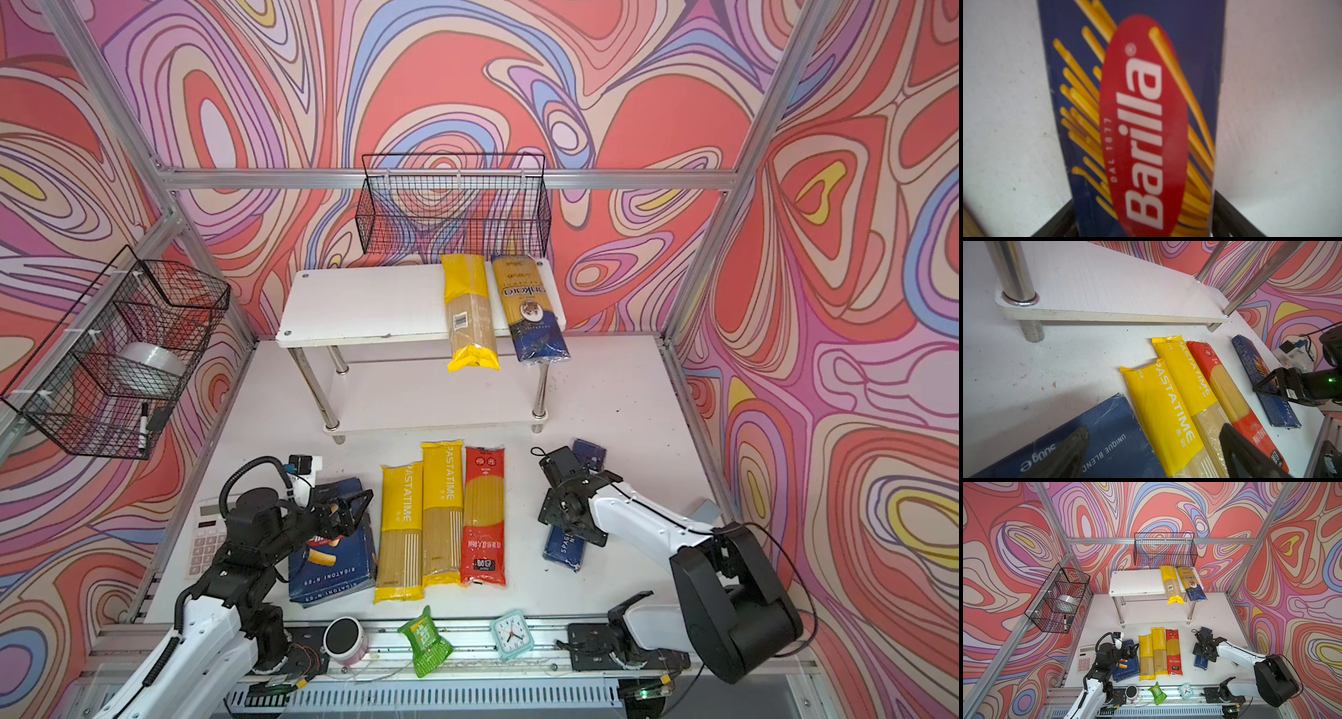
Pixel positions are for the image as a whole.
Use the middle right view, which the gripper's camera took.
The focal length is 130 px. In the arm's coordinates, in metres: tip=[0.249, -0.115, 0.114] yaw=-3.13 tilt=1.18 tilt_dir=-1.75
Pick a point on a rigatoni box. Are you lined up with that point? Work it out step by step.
Rigatoni box: pixel (1106, 436)
Where the gripper would land if it went straight down: (1136, 441)
Offset right in the picture ≈ -0.026 m
Offset up in the picture ≈ 0.002 m
Picture right, in the arm's axes = (cos(yaw), sin(yaw)) = (cos(-3.13), sin(-3.13)) = (-1.000, -0.012)
Picture up, in the arm's axes = (-sin(yaw), cos(yaw)) = (0.012, -1.000)
Move = offset right * picture right + offset up * picture up = -0.026 * (-1.000, -0.012) + 0.002 * (0.012, -1.000) = (0.026, -0.002) m
Target = tip + move = (0.249, -0.115) + (0.026, -0.002) = (0.275, -0.117) m
Length of the move = sqrt(0.026^2 + (-0.002)^2) = 0.026 m
Lined up (within 0.02 m)? 0.026 >= 0.02, so no
